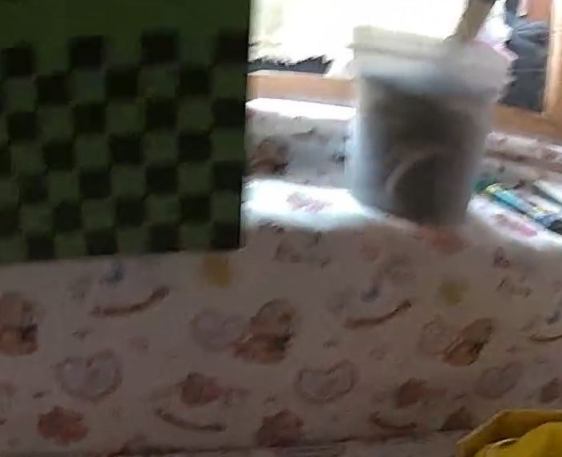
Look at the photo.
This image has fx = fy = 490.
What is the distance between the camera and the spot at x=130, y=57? approximately 16.9 cm
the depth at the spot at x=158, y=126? approximately 18.1 cm
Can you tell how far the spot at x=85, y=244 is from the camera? approximately 19.3 cm
